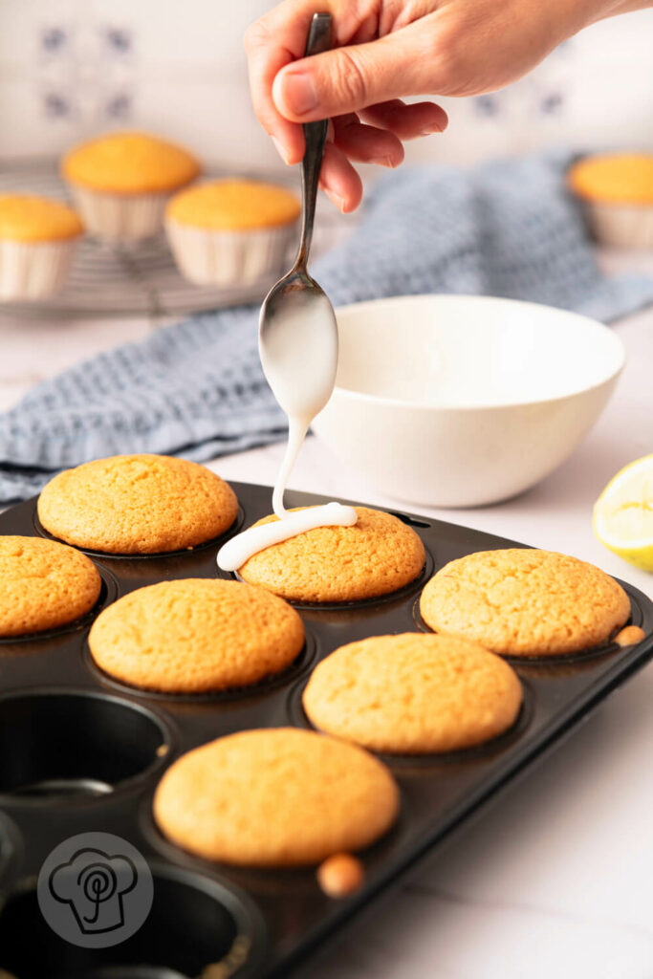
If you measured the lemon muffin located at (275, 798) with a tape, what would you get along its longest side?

approx. 6.5 centimeters

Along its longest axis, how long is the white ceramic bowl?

approx. 13.0 centimeters

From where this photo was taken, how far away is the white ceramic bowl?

approx. 74.4 centimeters

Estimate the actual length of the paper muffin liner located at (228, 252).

approx. 6.6 centimeters

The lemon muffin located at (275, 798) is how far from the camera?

approx. 45.5 centimeters

